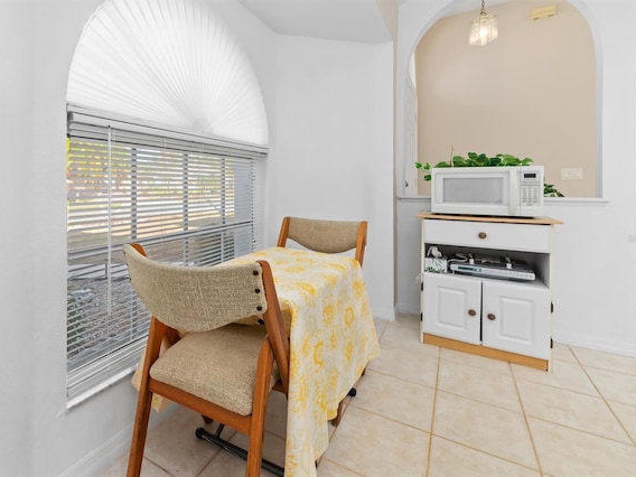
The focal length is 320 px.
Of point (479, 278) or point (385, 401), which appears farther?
point (479, 278)

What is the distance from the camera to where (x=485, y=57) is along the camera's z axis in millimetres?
3641

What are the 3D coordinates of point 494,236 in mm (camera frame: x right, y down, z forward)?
(1096, -10, 2006)

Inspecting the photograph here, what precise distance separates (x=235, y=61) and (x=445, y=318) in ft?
7.16

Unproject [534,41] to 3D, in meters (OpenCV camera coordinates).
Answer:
(2.30, -2.09, 3.44)

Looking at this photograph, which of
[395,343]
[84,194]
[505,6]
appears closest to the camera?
[84,194]

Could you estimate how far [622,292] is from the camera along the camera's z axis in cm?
212

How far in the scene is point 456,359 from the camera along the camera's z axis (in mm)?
2047

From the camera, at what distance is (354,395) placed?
1680 mm

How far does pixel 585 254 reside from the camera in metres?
2.20

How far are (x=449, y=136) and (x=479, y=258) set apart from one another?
2.15m

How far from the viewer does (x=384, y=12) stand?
2.22 metres

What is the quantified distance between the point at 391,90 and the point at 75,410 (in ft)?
8.72

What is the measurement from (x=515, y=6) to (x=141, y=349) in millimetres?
4685

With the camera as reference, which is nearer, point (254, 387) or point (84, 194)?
point (254, 387)

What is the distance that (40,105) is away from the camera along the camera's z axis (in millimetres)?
979

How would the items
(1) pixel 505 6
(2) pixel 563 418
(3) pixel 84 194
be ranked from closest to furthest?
1. (3) pixel 84 194
2. (2) pixel 563 418
3. (1) pixel 505 6

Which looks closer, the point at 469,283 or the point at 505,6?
the point at 469,283

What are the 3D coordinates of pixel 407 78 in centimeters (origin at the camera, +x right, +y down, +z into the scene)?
(80, -143, 288)

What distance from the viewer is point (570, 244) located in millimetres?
2229

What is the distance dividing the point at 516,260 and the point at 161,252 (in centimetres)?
228

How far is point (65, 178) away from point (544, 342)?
248 cm

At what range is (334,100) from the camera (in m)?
2.54
